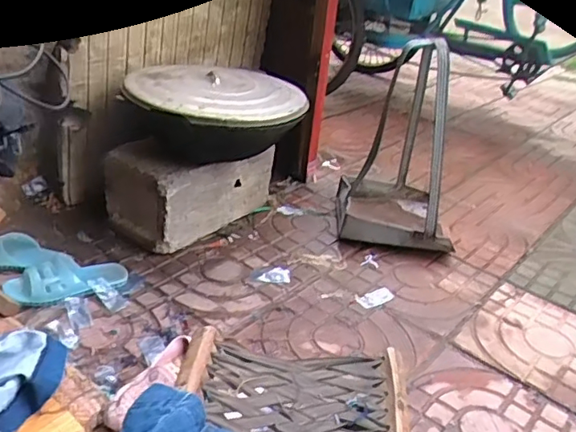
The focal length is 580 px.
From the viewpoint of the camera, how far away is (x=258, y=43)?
1.541 m

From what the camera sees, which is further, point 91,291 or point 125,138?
point 125,138

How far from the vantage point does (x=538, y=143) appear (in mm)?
2071

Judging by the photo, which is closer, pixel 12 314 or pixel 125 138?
pixel 12 314

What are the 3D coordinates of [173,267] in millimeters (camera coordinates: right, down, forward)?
(-248, 112, 1255)

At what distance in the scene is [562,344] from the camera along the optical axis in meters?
1.185

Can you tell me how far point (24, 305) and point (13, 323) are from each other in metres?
0.060

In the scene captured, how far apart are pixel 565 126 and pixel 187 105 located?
172.7 cm

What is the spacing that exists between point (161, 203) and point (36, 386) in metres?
0.460

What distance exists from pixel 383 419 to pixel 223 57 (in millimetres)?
1132

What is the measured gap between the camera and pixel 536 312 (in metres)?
1.261

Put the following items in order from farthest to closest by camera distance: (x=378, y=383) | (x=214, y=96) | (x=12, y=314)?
1. (x=214, y=96)
2. (x=12, y=314)
3. (x=378, y=383)

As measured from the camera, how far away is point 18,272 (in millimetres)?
1123

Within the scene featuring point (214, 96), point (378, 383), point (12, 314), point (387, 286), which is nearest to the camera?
point (378, 383)

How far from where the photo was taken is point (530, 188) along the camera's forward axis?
6.203ft

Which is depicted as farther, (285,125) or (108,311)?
(285,125)

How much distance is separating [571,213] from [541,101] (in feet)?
3.499

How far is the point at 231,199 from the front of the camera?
4.559 ft

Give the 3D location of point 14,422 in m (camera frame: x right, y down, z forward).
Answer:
(-0.385, 0.291, 0.818)

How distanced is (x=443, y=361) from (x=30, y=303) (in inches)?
31.11

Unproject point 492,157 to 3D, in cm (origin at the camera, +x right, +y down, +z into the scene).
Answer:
(74.2, -21.1, 209.9)

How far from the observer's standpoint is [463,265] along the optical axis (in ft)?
4.587

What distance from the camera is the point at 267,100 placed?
3.861 ft
